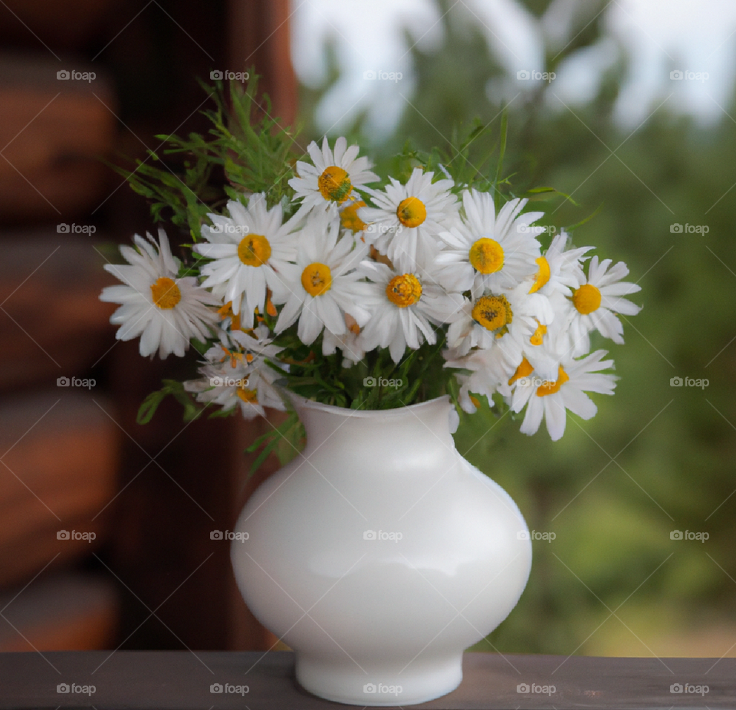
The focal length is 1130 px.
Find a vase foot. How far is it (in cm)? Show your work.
Position in the image: (379, 680)
Opposite edges: (297, 678), (460, 680)
Size in the image = √((460 − 297)² + (680 − 678)²) = 163 px
Real size ≈ 7.0 cm
Depth = focal length × real size ÷ size in the image = 1130 × 7.0 ÷ 163 = 48.5 cm
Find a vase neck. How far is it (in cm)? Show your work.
Position in the image: (379, 428)
Opposite edges: (305, 427), (449, 428)
Size in the image = √((449 − 305)² + (428 − 427)²) = 144 px
Real size ≈ 6.2 cm
Depth = focal length × real size ÷ size in the image = 1130 × 6.2 ÷ 144 = 48.7 cm
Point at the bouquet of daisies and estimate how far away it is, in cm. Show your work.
Position in the image: (365, 287)
Opposite edges: (123, 248), (622, 329)
Size in the image = √((622 − 123)² + (329 − 248)²) = 506 px
Real size ≈ 20.8 cm
Depth = focal length × real size ÷ size in the image = 1130 × 20.8 ÷ 506 = 46.5 cm
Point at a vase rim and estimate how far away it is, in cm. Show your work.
Position in the image: (363, 412)
Opposite edges: (292, 403), (448, 403)
Size in the image = 448 − 292 = 156 px
Real size ≈ 6.7 cm
Depth = focal length × real size ÷ size in the image = 1130 × 6.7 ÷ 156 = 48.5 cm
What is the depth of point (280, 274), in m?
0.45
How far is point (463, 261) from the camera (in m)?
0.45
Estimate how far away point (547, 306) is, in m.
0.45
